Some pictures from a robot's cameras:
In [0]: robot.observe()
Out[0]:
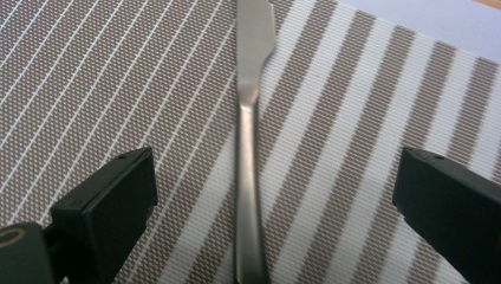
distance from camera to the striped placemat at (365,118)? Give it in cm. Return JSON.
{"result_cm": 12.9}
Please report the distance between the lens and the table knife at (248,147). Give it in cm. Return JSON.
{"result_cm": 12.5}
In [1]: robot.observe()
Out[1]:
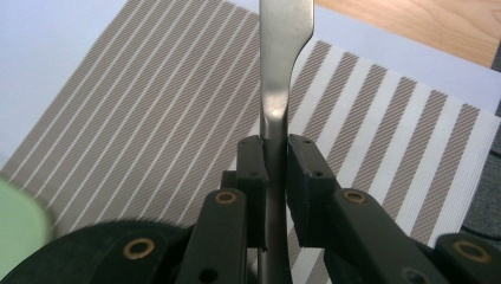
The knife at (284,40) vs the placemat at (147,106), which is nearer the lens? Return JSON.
{"result": "knife"}
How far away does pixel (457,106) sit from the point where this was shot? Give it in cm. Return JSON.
{"result_cm": 18.3}
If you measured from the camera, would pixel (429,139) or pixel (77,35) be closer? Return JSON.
{"result": "pixel (429,139)"}
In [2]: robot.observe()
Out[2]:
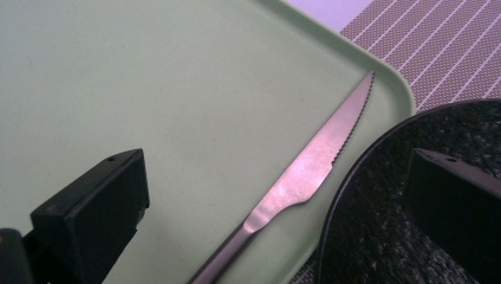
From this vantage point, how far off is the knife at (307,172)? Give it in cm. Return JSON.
{"result_cm": 15.1}
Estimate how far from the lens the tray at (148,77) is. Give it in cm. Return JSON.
{"result_cm": 18.5}
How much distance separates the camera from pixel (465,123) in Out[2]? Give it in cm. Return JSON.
{"result_cm": 13.7}
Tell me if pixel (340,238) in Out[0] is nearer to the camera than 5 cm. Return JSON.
{"result": false}
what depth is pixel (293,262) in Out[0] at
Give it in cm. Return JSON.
{"result_cm": 11.6}
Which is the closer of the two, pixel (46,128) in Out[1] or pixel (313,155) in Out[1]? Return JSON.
{"result": "pixel (313,155) in Out[1]"}
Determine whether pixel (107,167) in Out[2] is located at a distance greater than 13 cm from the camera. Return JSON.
{"result": false}
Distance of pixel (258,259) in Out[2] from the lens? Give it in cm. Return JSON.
{"result_cm": 13.9}
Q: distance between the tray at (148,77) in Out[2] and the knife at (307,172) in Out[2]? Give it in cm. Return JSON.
{"result_cm": 12.9}
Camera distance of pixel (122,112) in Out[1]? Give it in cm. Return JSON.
{"result_cm": 19.5}
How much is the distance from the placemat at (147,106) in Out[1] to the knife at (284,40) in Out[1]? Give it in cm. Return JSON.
{"result_cm": 13.2}
